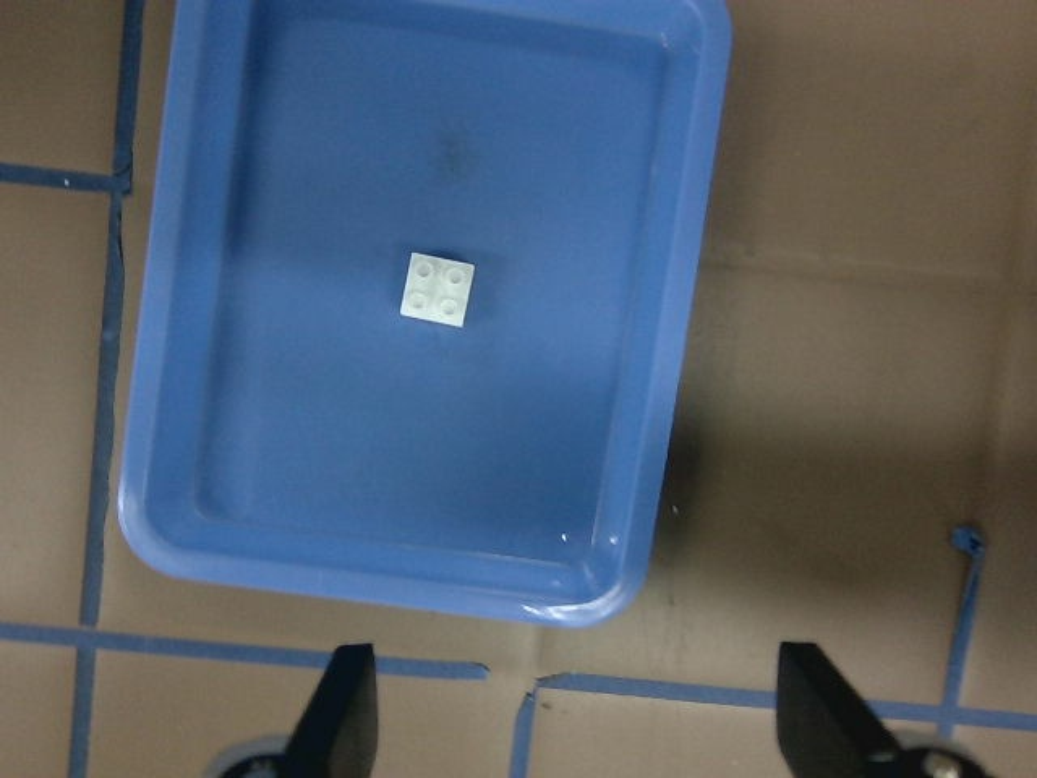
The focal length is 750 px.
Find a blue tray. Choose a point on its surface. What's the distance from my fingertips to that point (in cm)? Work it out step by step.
Where the fingertips would meet: pixel (580, 661), depth ≈ 16.0 cm
Blue tray: pixel (329, 444), depth ≈ 40.1 cm
Forward = object depth − fingertip depth = 40.1 − 16.0 = 24.1 cm
Right of the fingertips ≈ -11.5 cm
Down from the fingertips ≈ -2.9 cm
Total distance = √(forward² + right² + down²) = √(24.1² + (-11.5)² + (-2.9)²) = 26.9 cm
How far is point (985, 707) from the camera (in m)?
0.426
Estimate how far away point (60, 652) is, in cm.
40.6
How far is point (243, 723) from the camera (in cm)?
41.3
